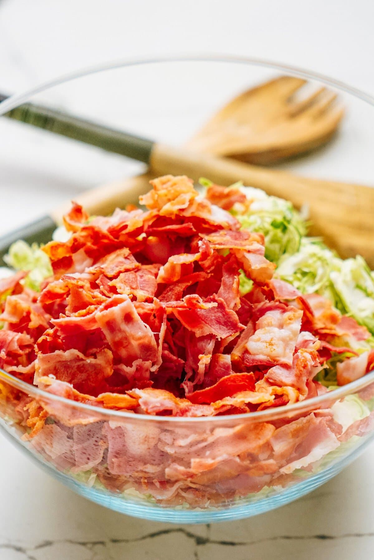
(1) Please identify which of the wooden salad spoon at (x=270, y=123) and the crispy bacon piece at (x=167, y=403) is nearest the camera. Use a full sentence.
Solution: Checking the wooden salad spoon at (x=270, y=123) against the crispy bacon piece at (x=167, y=403), the one with less depth is the crispy bacon piece.
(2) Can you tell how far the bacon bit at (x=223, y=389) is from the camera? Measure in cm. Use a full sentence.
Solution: The estimated depth of the bacon bit at (x=223, y=389) from the camera is 41.0 cm.
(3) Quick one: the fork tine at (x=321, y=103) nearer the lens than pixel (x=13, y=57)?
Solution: Yes.
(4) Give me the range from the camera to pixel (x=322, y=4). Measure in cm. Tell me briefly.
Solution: The distance from the camera to pixel (x=322, y=4) is 80.5 cm.
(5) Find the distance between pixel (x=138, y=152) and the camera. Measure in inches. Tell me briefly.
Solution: From the lens, pixel (x=138, y=152) is about 23.3 in away.
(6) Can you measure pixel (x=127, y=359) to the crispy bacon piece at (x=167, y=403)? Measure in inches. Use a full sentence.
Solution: Pixel (x=127, y=359) and the crispy bacon piece at (x=167, y=403) sit about 1.2 in from each other.
